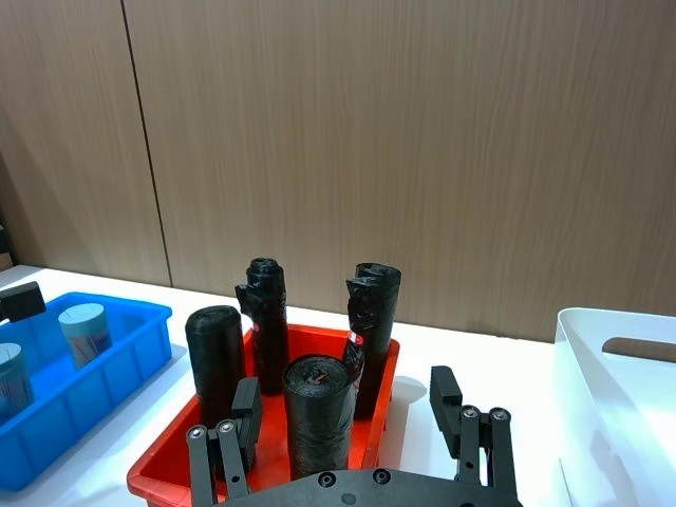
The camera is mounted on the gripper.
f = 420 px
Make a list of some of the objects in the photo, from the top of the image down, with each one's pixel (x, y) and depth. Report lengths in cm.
- black plastic bag roll: [373, 290], 40.7 cm
- black plastic bag roll: [263, 297], 43.9 cm
- container with blue lid: [85, 327], 49.2 cm
- black plastic bag roll: [213, 334], 32.7 cm
- black plastic bag roll: [318, 389], 25.4 cm
- blue plastic bin: [68, 401], 40.7 cm
- white plastic bin: [618, 417], 44.5 cm
- red plastic bin: [161, 476], 32.8 cm

